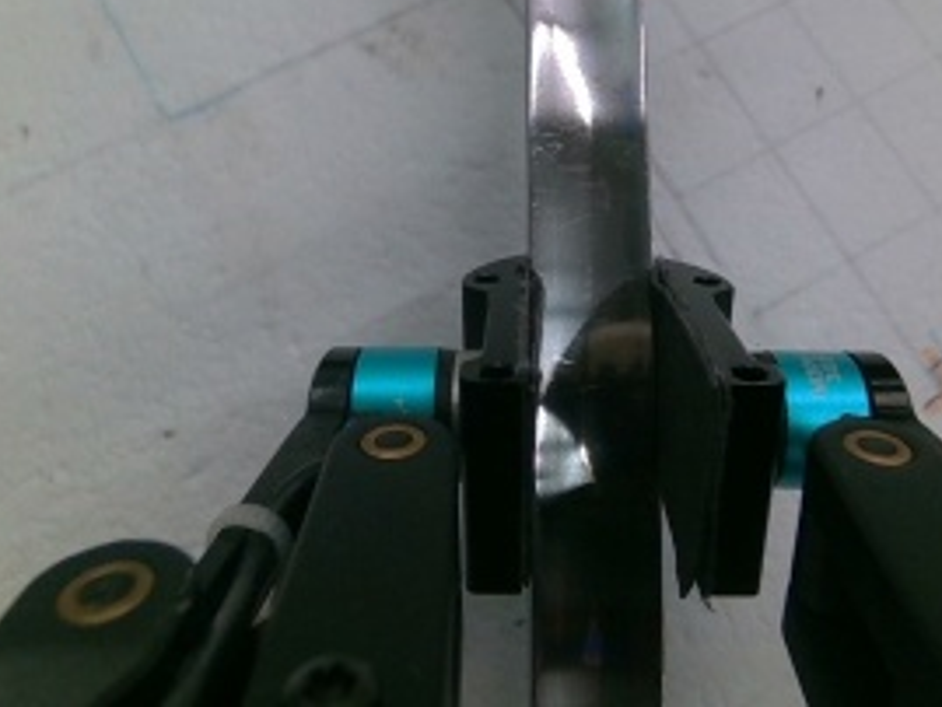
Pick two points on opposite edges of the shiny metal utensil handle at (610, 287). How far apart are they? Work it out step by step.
True span ≈ 1.2 cm
Edges: (546, 289), (647, 287)
Apparent span = √((647 − 546)² + (289 − 287)²) = 101 px
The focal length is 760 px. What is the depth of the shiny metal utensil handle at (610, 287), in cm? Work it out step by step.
Depth = focal length × true span / apparent span = 760 × 1.2 / 101 = 9.0 cm
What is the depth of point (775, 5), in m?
0.14
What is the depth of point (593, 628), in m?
0.08
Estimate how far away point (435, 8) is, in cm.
13.9
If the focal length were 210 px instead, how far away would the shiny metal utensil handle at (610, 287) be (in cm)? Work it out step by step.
Depth = focal length × true span / apparent span = 210 × 1.2 / 101 = 2.5 cm
